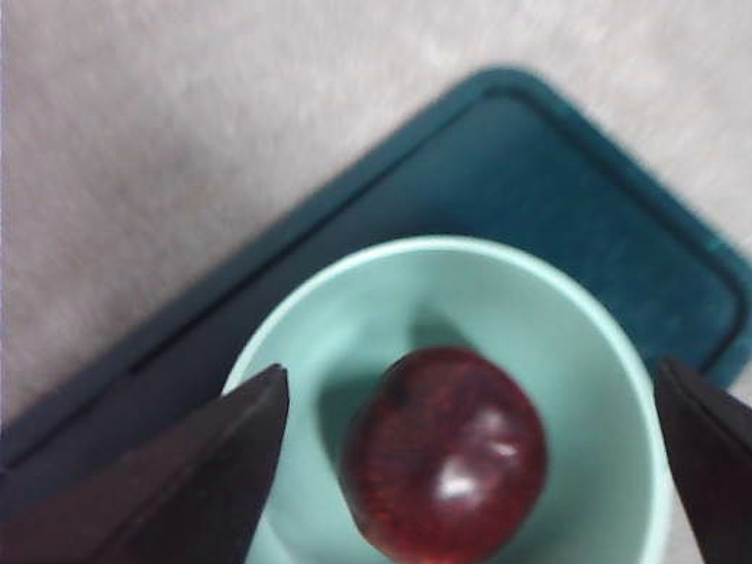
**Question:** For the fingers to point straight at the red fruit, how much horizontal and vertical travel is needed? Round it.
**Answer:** Left: 0 inches / down: 2 inches.

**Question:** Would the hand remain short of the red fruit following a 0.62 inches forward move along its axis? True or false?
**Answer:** True.

